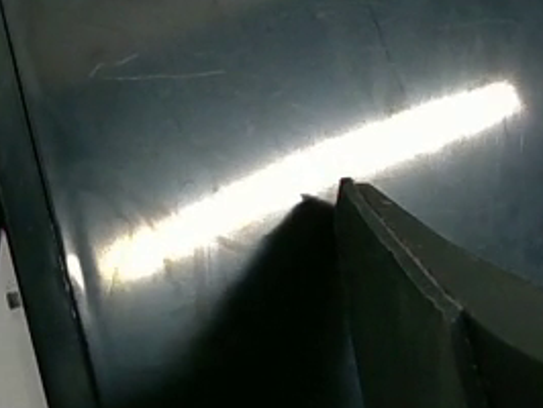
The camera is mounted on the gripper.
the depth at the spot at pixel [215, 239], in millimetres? 142 millimetres
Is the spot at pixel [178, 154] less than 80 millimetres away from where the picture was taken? no
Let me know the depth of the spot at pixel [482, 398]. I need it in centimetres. 8.3 centimetres
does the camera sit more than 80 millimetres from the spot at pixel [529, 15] yes
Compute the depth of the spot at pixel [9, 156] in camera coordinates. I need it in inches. 5.2 inches
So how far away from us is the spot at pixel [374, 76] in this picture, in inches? 6.2 inches
